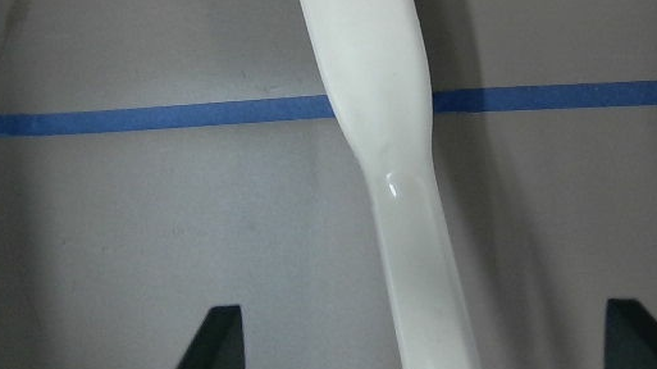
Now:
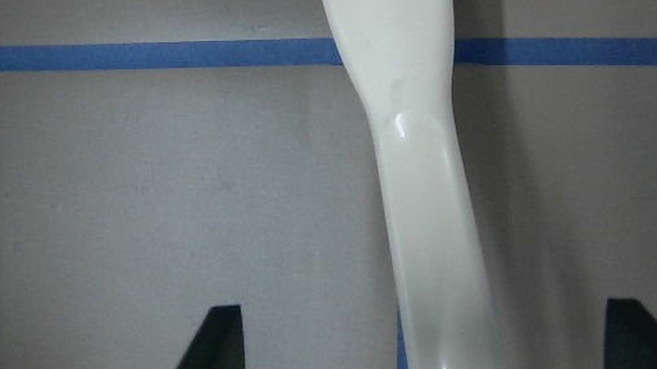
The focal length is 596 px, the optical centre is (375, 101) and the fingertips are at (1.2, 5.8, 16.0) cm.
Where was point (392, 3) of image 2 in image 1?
[378, 80]
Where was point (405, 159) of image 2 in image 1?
[395, 212]
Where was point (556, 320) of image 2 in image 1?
[541, 331]
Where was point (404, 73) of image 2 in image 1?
[391, 139]
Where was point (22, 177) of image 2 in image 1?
[76, 225]
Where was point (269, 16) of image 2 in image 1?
[279, 77]
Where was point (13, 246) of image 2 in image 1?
[72, 284]
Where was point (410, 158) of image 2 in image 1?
[399, 211]
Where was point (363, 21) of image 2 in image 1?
[355, 96]
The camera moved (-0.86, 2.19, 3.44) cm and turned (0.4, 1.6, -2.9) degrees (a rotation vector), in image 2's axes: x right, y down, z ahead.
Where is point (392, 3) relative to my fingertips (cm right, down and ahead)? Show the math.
Same point in image 1: (378, 80)
Lens distortion: small
Without the rotation = (378, 80) rotated by (-0.4, -1.6, 2.9) degrees = (362, 84)
Parallax in y = 84 - 3 = 81 px
Pixels from centre = 84 - 101 = -17 px
Depth = (focal length * move down - pixels from centre * move ahead) / parallax = (596 * 2.19 - (-17) * 3.44) / 81 = (1305.24 - (-58.48)) / 81 = 1363.72 / 81 = 16.8 cm
Right of the camera = (x - centre x) * depth / focal length = (392 - 375) * 16.8 / 596 = 0.5 cm
Down from the camera = (y - centre y) * depth / focal length = (3 - 101) * 16.8 / 596 = -2.8 cm
From the fingertips = (right, down, depth) - fingertips = (0.5, -2.8, 16.8) - (1.2, 5.8, 16.0) = (-0.7, -8.6, 0.8) cm
Between the fingers? no
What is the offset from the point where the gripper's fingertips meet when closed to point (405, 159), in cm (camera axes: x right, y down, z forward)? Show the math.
Same point in image 1: (395, 212)
Lens distortion: small
Without the rotation = (395, 212) rotated by (-0.4, -1.6, 2.9) degrees = (373, 217)
Parallax in y = 217 - 159 = 58 px
Pixels from centre = 217 - 101 = 116 px
Depth = (focal length * move down - pixels from centre * move ahead) / parallax = (596 * 2.19 - 116 * 3.44) / 58 = (1305.24 - 399.04) / 58 = 906.2 / 58 = 15.6 cm
Right of the camera = (x - centre x) * depth / focal length = (405 - 375) * 15.6 / 596 = 0.8 cm
Down from the camera = (y - centre y) * depth / focal length = (159 - 101) * 15.6 / 596 = 1.5 cm
From the fingertips = (right, down, depth) - fingertips = (0.8, 1.5, 15.6) - (1.2, 5.8, 16.0) = (-0.4, -4.3, -0.4) cm
Between the fingers? no
